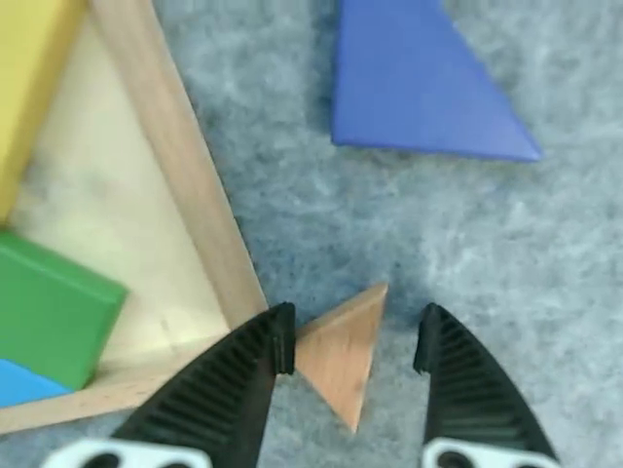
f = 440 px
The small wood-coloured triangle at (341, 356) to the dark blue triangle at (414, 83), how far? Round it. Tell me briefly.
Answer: Roughly 7 cm in a straight line.
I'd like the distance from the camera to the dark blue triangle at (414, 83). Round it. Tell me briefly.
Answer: 9 cm or so.
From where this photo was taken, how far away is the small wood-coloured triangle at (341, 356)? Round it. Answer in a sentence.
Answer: Its depth is about 11 cm.
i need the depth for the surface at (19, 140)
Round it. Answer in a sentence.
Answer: That's 10 cm.
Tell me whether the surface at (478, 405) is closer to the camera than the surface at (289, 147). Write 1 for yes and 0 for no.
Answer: 1
